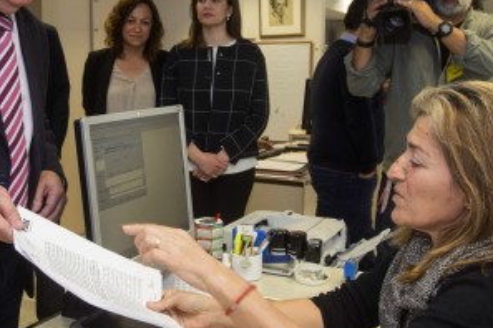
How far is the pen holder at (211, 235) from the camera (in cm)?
187.3
